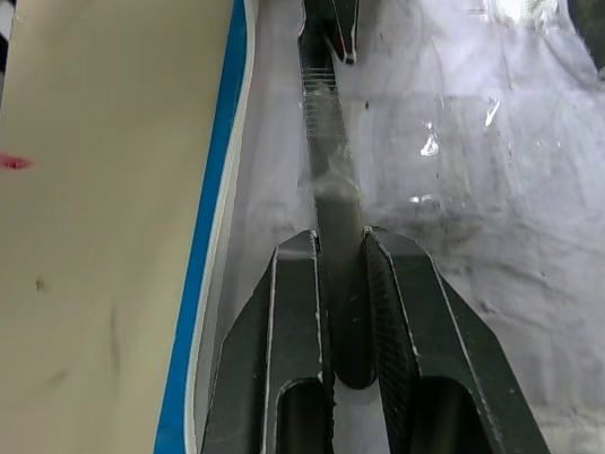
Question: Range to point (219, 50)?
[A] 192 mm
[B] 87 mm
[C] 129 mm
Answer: [C] 129 mm

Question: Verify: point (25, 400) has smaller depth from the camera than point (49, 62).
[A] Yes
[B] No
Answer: [A] Yes

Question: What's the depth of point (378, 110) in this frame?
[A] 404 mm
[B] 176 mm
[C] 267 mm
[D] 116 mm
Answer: [D] 116 mm

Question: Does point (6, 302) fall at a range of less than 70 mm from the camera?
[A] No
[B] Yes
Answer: [A] No

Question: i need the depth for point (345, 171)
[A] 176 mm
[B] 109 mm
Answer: [B] 109 mm

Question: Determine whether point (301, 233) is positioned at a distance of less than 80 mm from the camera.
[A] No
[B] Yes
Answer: [A] No

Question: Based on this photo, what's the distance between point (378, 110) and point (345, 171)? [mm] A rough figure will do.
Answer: 21 mm

